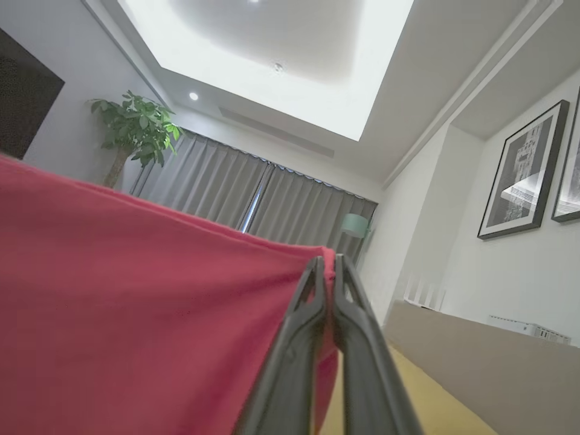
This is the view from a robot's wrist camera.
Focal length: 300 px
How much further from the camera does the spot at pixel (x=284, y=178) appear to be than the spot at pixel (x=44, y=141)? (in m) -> Estimated 1.26 meters.
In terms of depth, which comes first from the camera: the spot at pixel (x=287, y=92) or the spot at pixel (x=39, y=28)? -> It looks like the spot at pixel (x=39, y=28) is nearer.
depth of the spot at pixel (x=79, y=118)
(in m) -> It's 2.95 meters away.
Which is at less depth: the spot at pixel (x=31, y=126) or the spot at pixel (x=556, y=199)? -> The spot at pixel (x=556, y=199) is in front.
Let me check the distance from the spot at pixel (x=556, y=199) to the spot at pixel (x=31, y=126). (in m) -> Around 3.33 meters, point to point.
